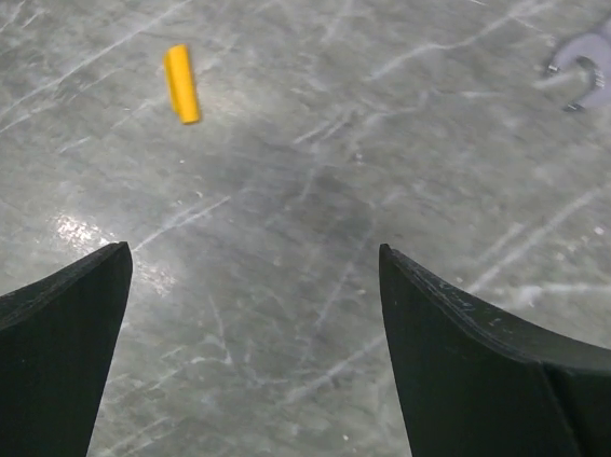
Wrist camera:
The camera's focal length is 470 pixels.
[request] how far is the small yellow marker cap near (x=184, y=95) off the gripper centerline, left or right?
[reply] left: 45 mm
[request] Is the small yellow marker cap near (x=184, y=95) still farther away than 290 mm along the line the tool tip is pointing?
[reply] no
